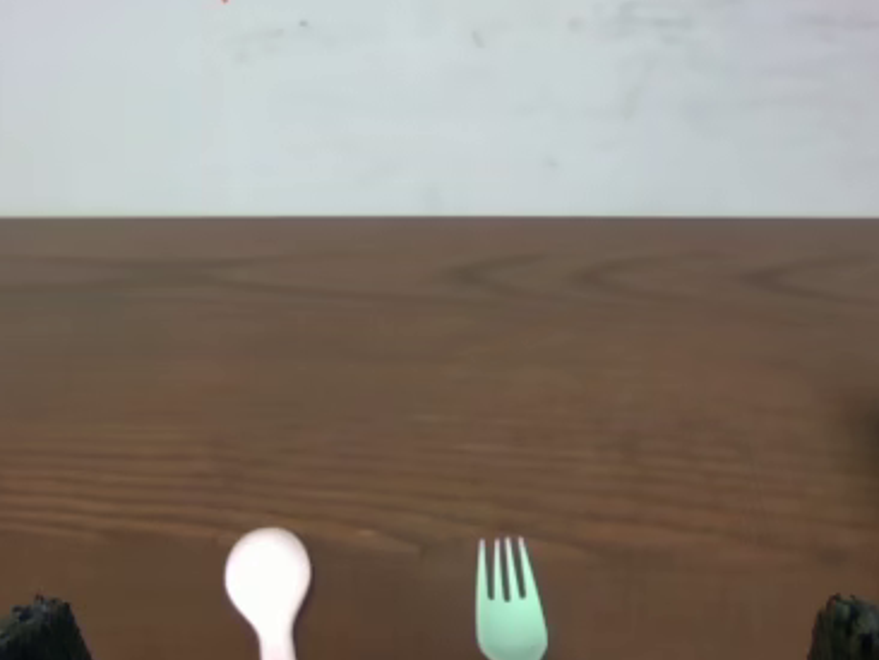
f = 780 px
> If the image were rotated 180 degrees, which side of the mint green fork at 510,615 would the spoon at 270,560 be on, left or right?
Right
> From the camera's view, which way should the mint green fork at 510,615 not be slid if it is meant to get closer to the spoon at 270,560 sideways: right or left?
Right
